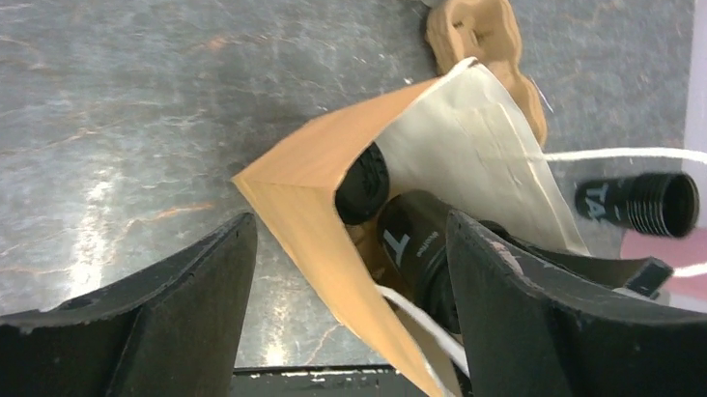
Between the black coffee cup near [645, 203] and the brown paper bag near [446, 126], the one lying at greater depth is the black coffee cup.
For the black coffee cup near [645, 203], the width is 7.4 cm.
